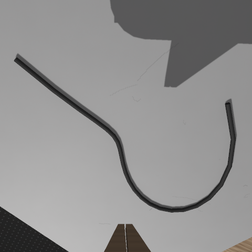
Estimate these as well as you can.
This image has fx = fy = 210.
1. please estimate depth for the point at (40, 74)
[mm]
approximately 172mm
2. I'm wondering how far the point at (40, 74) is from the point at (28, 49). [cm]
approximately 2.0cm
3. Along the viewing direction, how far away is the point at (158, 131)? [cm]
approximately 19.7cm
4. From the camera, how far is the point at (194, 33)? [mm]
approximately 164mm
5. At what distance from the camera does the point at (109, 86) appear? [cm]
approximately 17.8cm
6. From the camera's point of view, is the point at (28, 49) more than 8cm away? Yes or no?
yes
